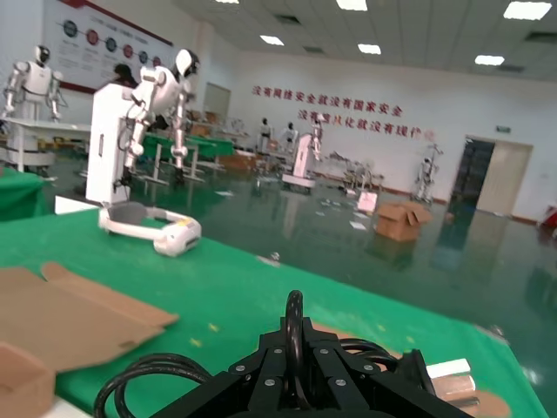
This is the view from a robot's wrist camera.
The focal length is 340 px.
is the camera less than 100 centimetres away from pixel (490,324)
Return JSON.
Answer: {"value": false}
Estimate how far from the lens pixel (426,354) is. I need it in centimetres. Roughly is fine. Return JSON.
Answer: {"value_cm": 63}
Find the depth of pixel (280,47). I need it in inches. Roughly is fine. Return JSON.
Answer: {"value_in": 290}
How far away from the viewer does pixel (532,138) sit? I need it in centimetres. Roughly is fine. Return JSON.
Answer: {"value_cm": 627}
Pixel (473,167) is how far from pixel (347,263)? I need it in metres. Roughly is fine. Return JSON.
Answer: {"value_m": 4.83}
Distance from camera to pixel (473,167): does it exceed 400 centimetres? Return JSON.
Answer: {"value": true}
